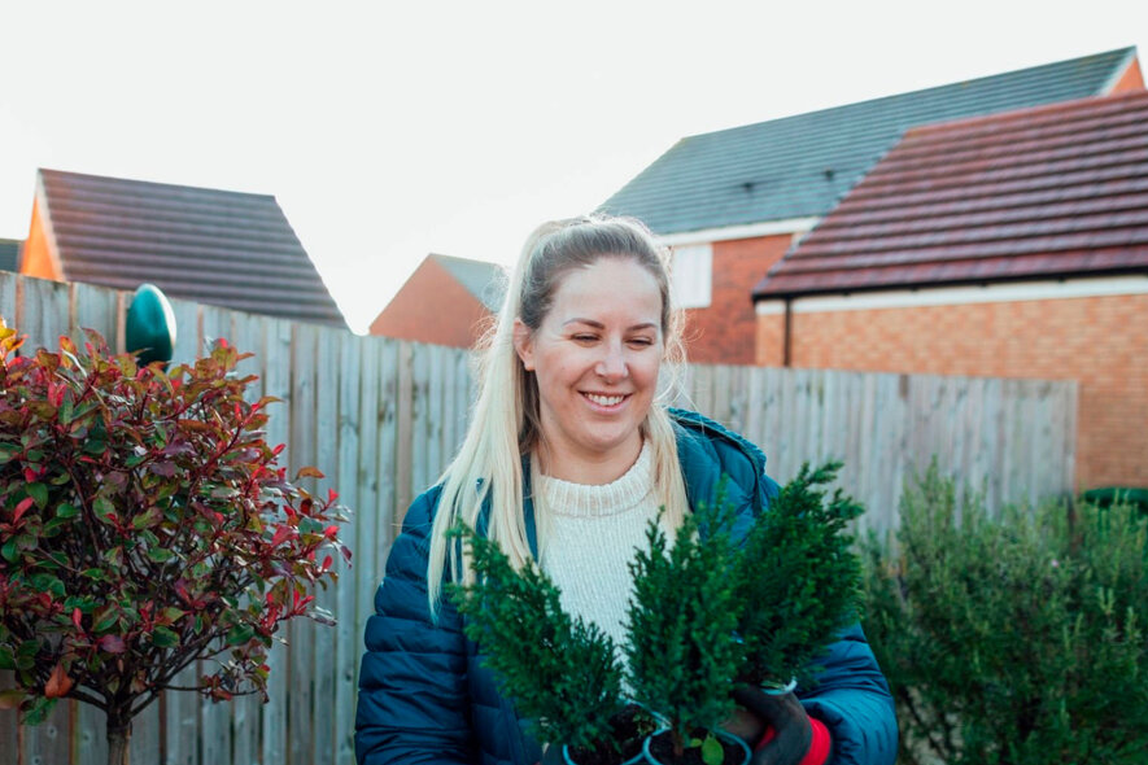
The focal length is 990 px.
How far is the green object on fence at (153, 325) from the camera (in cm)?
244.9
